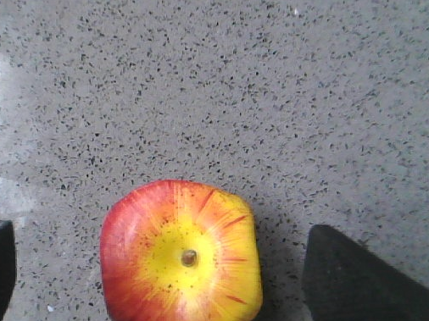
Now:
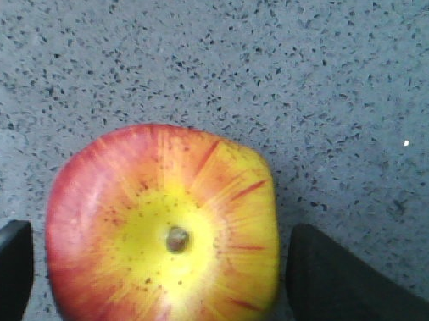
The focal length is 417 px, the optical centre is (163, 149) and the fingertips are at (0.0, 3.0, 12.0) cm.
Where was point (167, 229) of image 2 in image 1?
[181, 252]
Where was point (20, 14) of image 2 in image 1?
[71, 106]
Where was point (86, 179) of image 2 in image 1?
[127, 216]
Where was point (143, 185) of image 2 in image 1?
[165, 220]
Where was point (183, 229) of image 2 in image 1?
[192, 249]
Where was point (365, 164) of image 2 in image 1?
[333, 212]
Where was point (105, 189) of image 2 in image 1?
[140, 222]
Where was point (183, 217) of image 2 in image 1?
[192, 242]
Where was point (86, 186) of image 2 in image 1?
[127, 221]
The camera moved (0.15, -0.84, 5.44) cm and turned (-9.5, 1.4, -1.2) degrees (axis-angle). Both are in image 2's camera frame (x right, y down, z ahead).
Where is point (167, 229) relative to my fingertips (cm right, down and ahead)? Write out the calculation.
Match in image 1: (181, 252)
Lens distortion: small
Corrected for the turn = (181, 252) rotated by (9.5, -1.4, 1.2) degrees = (169, 181)
Parallax in y = 181 - 229 = -48 px
Pixels from centre = 181 - 149 = 32 px
Depth = (focal length * move down - pixels from centre * move ahead) / parallax = (417 * (-0.84) - 32 * 5.44) / (-48) = (-350.28 - 174.08) / (-48) = -524.36 / (-48) = 10.9 cm
Right of the camera = (x - centre x) * depth / focal length = (167 - 163) * 10.9 / 417 = 0.1 cm
Down from the camera = (y - centre y) * depth / focal length = (229 - 149) * 10.9 / 417 = 2.1 cm
From the fingertips = (right, down, depth) - fingertips = (0.1, 2.1, 10.9) - (0.0, 3.0, 12.0) = (0.1, -0.9, -1.1) cm
Between the fingers? maybe
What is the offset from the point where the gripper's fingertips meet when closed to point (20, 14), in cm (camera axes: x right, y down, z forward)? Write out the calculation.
Match in image 1: (71, 106)
Lens distortion: small
Corrected for the turn = (71, 106) rotated by (9.5, -1.4, 1.2) degrees = (59, 32)
Parallax in x = 59 - 20 = 39 px
Pixels from centre = 59 - 163 = -104 px
Depth = (focal length * move right - pixels from centre * move ahead) / parallax = (417 * 0.15 - (-104) * 5.44) / 39 = (62.55 - (-565.76)) / 39 = 628.31 / 39 = 16.1 cm
Right of the camera = (x - centre x) * depth / focal length = (20 - 163) * 16.1 / 417 = -5.5 cm
Down from the camera = (y - centre y) * depth / focal length = (14 - 149) * 16.1 / 417 = -5.2 cm
From the fingertips = (right, down, depth) - fingertips = (-5.5, -5.2, 16.1) - (0.0, 3.0, 12.0) = (-5.5, -8.2, 4.1) cm
Between the fingers? no
